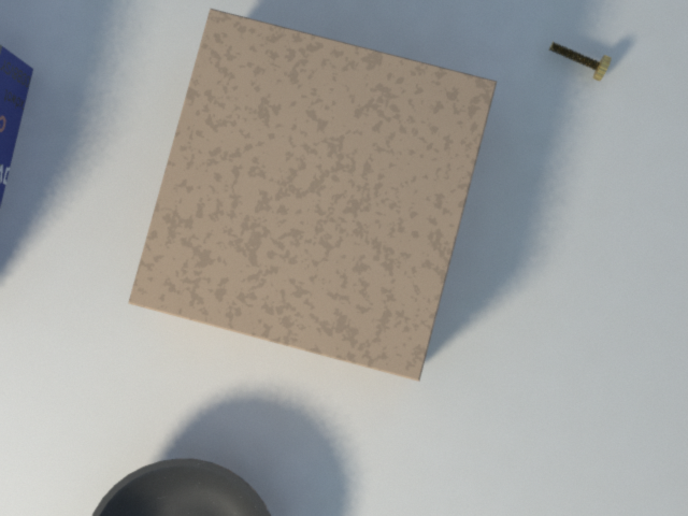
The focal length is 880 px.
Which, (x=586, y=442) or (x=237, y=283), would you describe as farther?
(x=586, y=442)

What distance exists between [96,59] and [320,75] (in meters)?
0.12

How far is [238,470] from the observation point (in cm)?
41.1

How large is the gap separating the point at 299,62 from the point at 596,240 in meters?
0.16

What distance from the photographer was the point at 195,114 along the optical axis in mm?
372

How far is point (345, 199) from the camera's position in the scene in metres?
0.37

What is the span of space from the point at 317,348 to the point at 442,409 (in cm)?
8.0

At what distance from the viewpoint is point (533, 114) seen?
418 millimetres

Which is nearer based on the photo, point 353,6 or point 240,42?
point 240,42

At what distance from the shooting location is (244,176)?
1.215 feet

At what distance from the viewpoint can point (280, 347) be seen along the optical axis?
1.359 ft

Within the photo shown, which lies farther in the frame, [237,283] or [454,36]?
[454,36]

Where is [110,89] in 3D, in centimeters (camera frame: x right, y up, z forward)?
(-11.3, 8.1, 42.3)

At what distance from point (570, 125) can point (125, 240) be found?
0.22 meters

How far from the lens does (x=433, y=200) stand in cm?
36.8

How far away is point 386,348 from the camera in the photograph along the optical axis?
36.5 centimetres

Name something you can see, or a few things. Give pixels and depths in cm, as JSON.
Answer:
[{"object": "box", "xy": [314, 194], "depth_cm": 36.9}, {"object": "bolt", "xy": [584, 59], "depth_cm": 41.2}]

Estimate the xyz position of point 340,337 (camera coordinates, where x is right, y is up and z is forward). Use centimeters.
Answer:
(-0.2, -3.3, 36.5)
